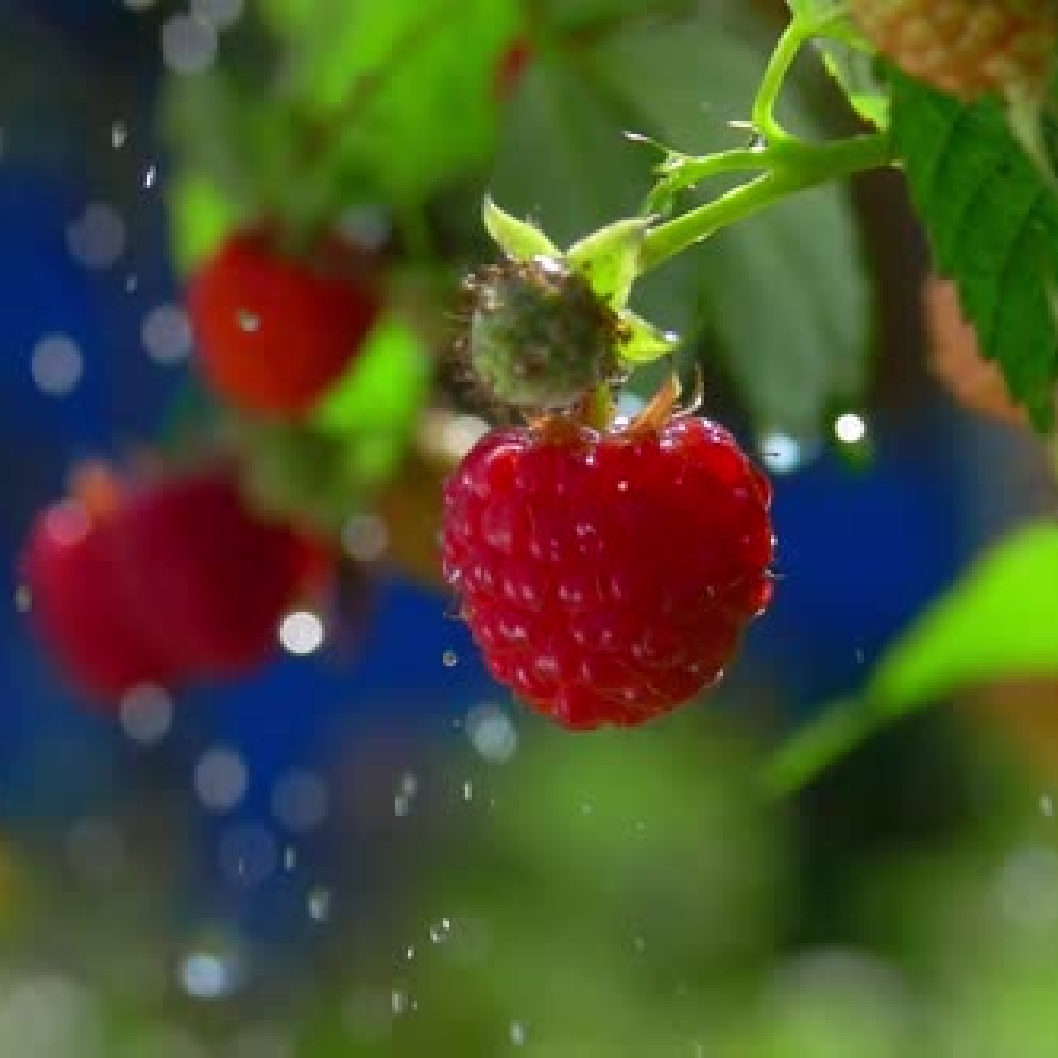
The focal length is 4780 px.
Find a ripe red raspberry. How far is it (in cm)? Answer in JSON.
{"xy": [610, 562], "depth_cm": 31.7}
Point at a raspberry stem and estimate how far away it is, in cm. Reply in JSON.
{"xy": [763, 186], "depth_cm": 29.1}
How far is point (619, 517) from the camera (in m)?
0.315
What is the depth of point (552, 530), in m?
0.315
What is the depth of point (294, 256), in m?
0.459
